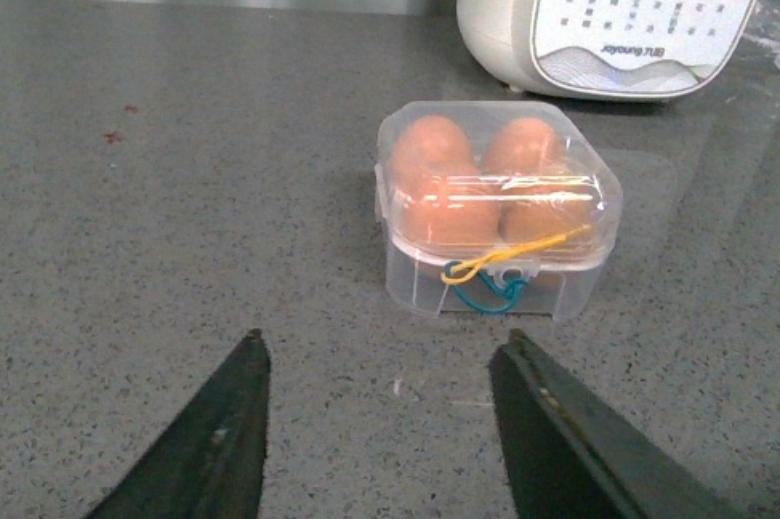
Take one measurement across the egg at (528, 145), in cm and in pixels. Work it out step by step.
True size ≈ 3.4 cm
Endpoints: (489, 145), (562, 145)
Size in the image = 562 - 489 = 73 px
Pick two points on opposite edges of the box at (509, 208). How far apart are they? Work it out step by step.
True size ≈ 10.1 cm
Endpoints: (377, 205), (621, 211)
Size in the image = sqrt((621 - 377)^2 + (211 - 205)^2) = 244 px
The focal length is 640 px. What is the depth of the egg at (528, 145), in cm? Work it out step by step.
Distance = focal length * true size / size in the image = 640 * 3.4 / 73 = 29.8 cm
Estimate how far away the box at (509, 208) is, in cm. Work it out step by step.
Distance = focal length * true size / size in the image = 640 * 10.1 / 244 = 26.5 cm
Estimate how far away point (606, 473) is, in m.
0.069
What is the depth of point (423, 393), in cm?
24.6
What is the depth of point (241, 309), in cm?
28.1
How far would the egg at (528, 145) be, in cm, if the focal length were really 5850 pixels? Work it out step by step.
Distance = focal length * true size / size in the image = 5850 * 3.4 / 73 = 272.5 cm
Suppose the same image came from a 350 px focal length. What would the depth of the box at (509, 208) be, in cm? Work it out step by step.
Distance = focal length * true size / size in the image = 350 * 10.1 / 244 = 14.5 cm
